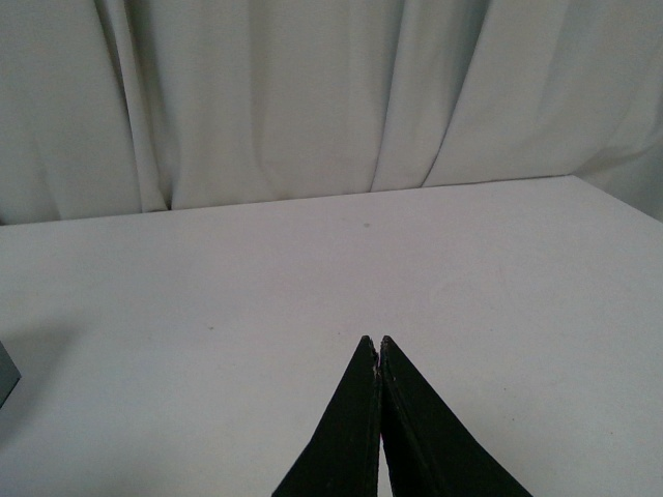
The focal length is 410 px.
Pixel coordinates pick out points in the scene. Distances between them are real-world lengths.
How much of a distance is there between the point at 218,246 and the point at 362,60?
0.914 feet

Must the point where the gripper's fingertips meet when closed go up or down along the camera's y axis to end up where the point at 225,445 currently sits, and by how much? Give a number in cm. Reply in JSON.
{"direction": "down", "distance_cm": 10.6}

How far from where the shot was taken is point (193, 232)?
0.519 meters

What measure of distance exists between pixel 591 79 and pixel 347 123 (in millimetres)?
349

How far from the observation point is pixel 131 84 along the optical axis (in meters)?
0.434

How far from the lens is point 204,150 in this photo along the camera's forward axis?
0.513 m

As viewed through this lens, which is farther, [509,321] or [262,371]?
[509,321]

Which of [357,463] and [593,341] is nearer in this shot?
[357,463]

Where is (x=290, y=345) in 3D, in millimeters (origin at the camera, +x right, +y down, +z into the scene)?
(-36, 79, 356)

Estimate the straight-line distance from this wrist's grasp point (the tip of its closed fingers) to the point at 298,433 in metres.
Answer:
0.211

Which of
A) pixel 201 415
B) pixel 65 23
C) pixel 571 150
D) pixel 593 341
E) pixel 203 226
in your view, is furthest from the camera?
pixel 571 150

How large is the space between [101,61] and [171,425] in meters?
0.368

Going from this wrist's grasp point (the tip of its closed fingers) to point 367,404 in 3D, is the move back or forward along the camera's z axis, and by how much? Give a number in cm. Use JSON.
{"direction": "back", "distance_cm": 2.7}

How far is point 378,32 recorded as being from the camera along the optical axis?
0.470 meters

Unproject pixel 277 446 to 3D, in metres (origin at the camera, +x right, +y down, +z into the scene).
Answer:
(-0.037, 0.130, 0.275)

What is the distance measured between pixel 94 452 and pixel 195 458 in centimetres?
6.7

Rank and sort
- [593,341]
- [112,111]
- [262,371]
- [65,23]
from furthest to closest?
[112,111] → [65,23] → [593,341] → [262,371]

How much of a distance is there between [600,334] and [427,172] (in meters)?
0.329

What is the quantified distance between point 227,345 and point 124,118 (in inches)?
11.61

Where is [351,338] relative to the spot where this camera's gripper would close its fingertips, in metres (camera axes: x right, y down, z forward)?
(0.009, 0.052, 0.264)

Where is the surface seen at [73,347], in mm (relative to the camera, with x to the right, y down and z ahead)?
(-222, 81, 350)

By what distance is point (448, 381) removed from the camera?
0.324m

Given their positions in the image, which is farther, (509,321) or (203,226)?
(203,226)

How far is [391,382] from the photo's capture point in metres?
0.080

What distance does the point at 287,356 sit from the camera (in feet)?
1.130

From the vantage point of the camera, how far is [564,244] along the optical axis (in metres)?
0.503

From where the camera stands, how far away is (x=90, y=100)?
44.5cm
